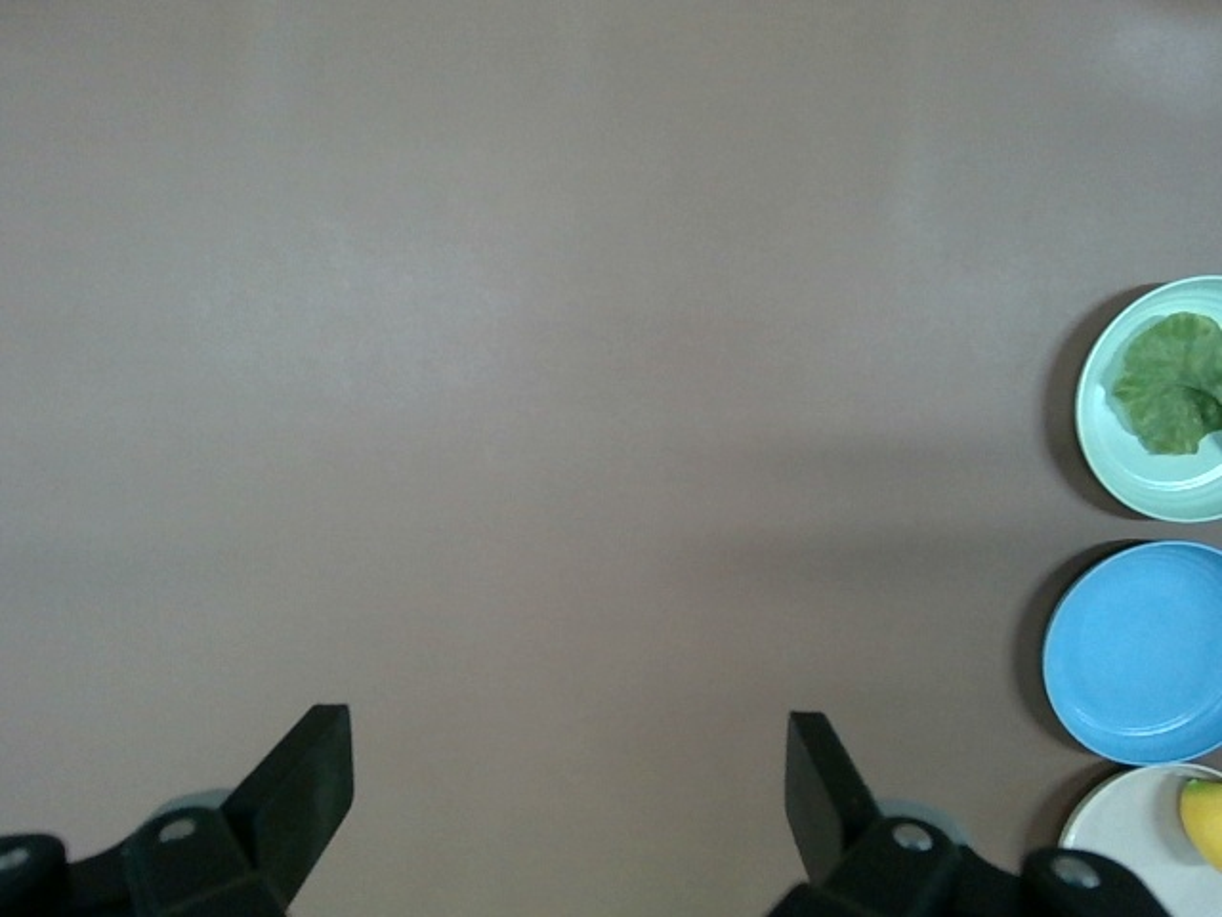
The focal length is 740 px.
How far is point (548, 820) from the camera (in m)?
0.654
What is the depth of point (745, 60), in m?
0.581
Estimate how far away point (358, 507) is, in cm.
61.9
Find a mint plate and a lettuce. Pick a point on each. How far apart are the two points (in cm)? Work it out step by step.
Mint plate: pixel (1093, 430), depth ≈ 60.6 cm
Lettuce: pixel (1167, 383), depth ≈ 59.7 cm
Offset across the image ≈ 6.7 cm
Depth offset = 60.6 − 59.7 = 0.9 cm
Straight-line distance = √(offset across the image² + depth offset²) = √(6.7² + 0.9²) = 6.8 cm
